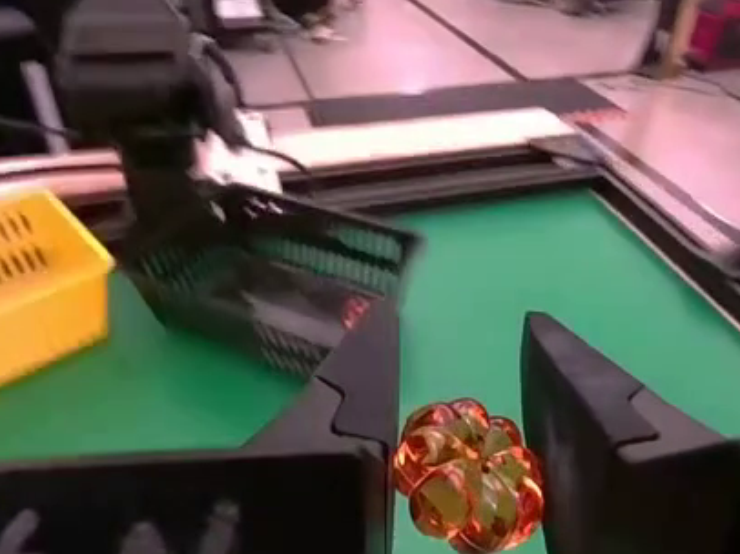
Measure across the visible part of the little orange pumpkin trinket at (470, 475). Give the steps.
True size ≈ 2.0 cm
Edge pixels: (408, 504), (528, 450)
Apparent size = sqrt((528 - 408)^2 + (504 - 450)^2) = 132 px
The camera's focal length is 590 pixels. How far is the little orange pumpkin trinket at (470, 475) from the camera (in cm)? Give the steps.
Depth = focal length * true size / apparent size = 590 * 2.0 / 132 = 8.9 cm
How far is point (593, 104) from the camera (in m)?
3.053
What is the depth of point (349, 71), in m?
3.219
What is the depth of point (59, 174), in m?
0.511
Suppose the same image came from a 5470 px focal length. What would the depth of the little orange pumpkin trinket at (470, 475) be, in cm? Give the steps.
Depth = focal length * true size / apparent size = 5470 * 2.0 / 132 = 82.9 cm
